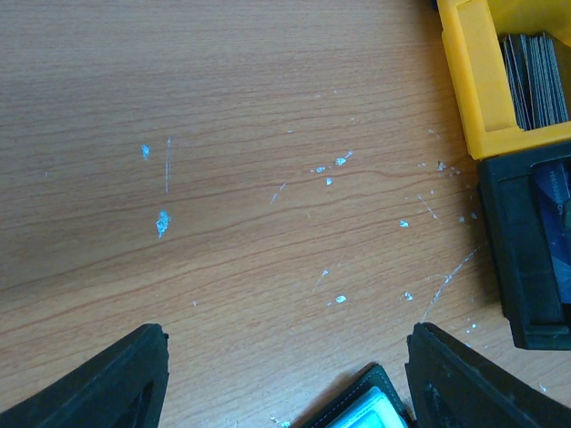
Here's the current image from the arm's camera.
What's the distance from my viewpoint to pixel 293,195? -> Looks like 21.0 centimetres.
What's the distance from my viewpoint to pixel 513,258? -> That's 22.3 centimetres.
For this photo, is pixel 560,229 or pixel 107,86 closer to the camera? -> Closer: pixel 107,86
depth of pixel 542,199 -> Close to 22.1 centimetres.
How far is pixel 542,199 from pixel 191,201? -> Looks like 21.2 centimetres.
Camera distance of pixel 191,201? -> It's about 18.8 centimetres away.
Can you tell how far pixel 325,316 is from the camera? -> Around 20.4 centimetres.
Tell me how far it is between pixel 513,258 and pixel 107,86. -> It comes to 25.7 centimetres.
